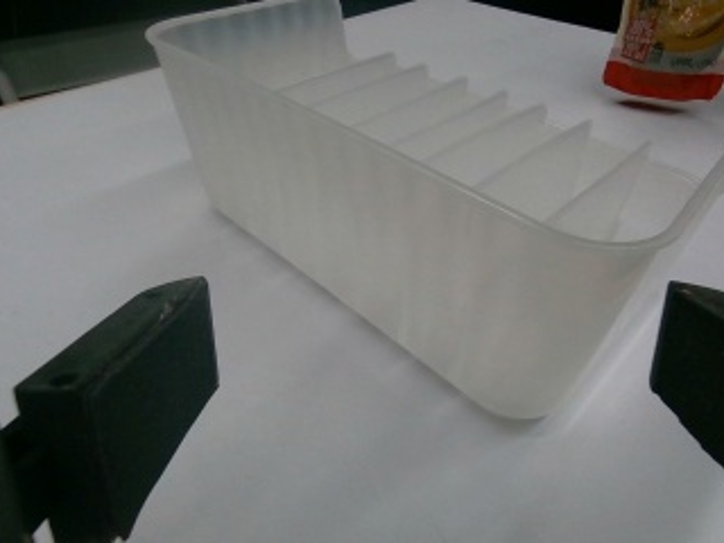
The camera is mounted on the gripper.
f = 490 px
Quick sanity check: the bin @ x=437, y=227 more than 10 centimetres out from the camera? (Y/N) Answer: Y
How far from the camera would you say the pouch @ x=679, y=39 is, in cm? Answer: around 35.2 centimetres
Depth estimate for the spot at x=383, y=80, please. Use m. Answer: around 0.264 metres
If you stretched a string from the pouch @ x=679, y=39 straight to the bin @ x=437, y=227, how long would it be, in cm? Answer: around 33.3 centimetres
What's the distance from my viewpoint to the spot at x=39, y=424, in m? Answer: around 0.063 metres
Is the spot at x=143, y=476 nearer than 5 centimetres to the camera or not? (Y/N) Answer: N
